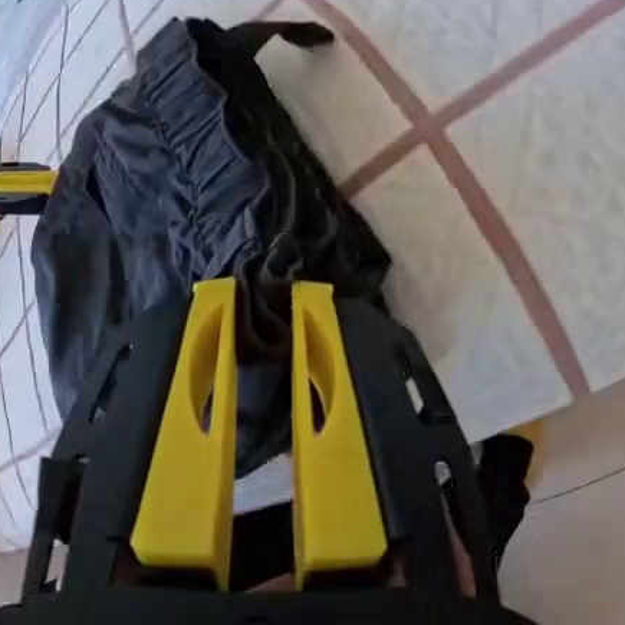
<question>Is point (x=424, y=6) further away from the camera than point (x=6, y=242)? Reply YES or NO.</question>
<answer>NO</answer>
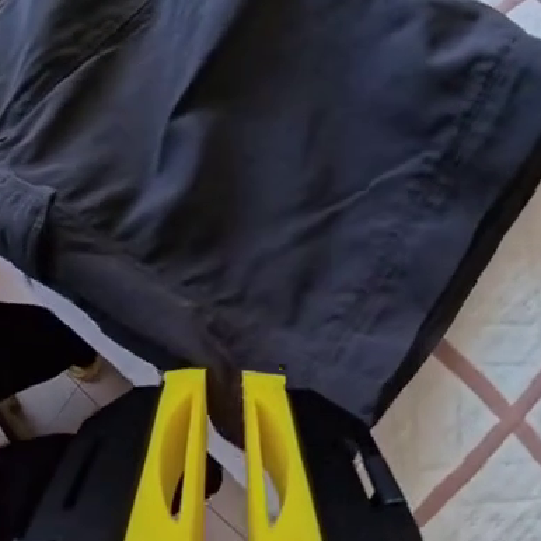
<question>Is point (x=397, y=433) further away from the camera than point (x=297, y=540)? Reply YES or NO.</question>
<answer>YES</answer>
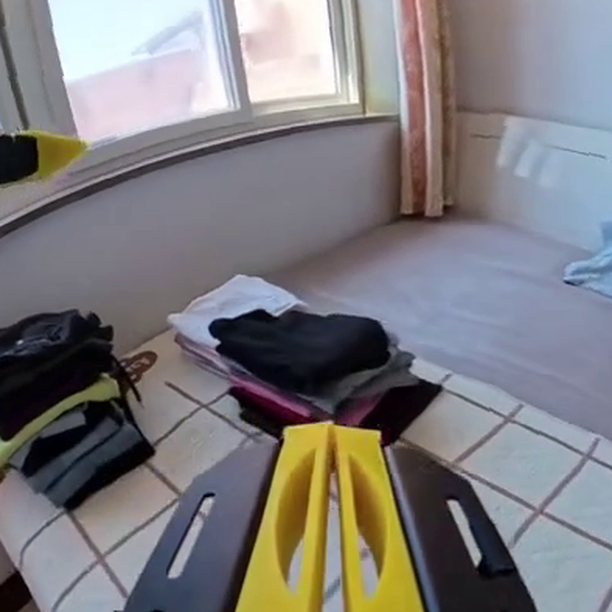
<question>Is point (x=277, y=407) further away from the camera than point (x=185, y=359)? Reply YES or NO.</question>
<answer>NO</answer>
